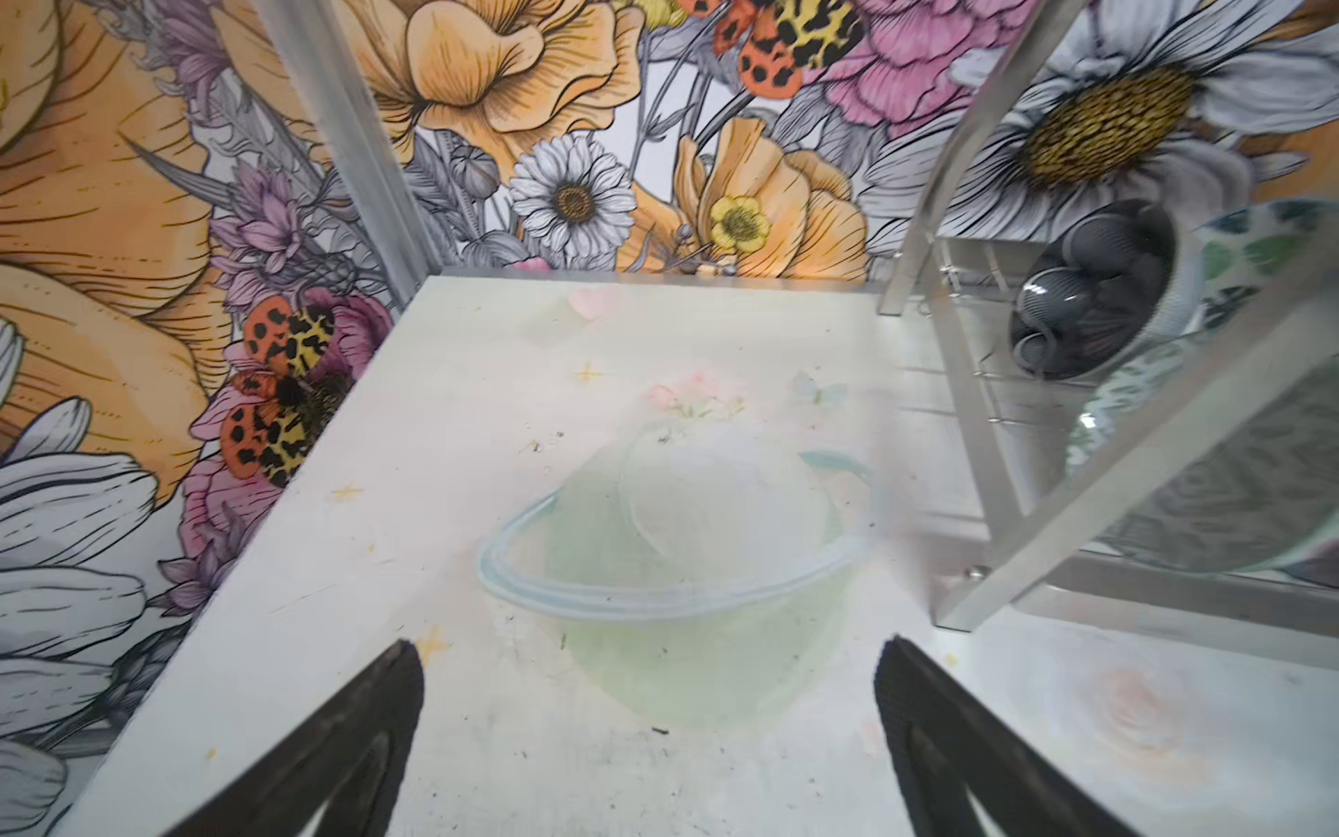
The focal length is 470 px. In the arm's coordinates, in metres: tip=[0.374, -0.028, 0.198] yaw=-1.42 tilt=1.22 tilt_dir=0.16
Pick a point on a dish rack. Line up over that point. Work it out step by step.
Dish rack: at (1043, 570)
Where the gripper would land: (666, 791)
Gap right in the picture ≈ 0.173 m
Gap up in the picture ≈ 0.063 m
Picture right, in the arm's axes = (cos(yaw), sin(yaw)) = (cos(-1.42), sin(-1.42)) = (0.150, -0.989)
Picture up, in the arm's axes = (-sin(yaw), cos(yaw)) = (0.989, 0.150)
Move = gap right × picture right + gap up × picture up = 0.173 × (0.150, -0.989) + 0.063 × (0.989, 0.150) = (0.088, -0.162) m
New position = tip + move = (0.374, -0.028) + (0.088, -0.162) = (0.462, -0.190) m
Distance to move = √(0.088² + (-0.162)²) = 0.184 m
Lined up before moving (within 0.02 m)? 0.184 ≥ 0.02, so no
